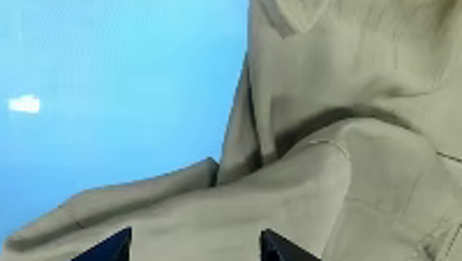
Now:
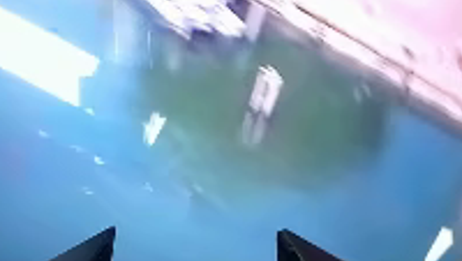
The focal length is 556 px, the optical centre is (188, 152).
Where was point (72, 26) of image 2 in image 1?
out of view
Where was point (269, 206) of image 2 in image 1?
[10, 151]
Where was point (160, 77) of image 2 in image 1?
out of view
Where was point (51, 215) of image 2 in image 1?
out of view
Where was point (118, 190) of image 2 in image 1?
out of view
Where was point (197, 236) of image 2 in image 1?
out of view
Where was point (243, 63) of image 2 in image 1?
out of view
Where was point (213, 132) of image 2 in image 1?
out of view
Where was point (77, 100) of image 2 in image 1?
out of view
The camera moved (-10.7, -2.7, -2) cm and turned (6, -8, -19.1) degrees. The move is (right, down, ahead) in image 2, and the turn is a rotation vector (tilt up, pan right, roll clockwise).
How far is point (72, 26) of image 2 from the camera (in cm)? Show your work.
Match in image 1: out of view, so can't triangulate
Estimated depth ≈ 30.7 cm
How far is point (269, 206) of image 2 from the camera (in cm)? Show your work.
Match in image 1: (10, 151)
Lens distortion: small
Without the rotation = (10, 151) rotated by (-6, 8, 19.1) degrees = (91, 164)
Parallax in x = 91 - 269 = -178 px
Pixels from centre = 91 - 188 = -97 px
Depth = (focal length × move right - pixels from centre × move ahead) / parallax = (556 × (-10.7) - (-97) × (-2)) / (-178) = (-5949.2 - 194) / (-178) = -6143.2 / (-178) = 34.5 cm
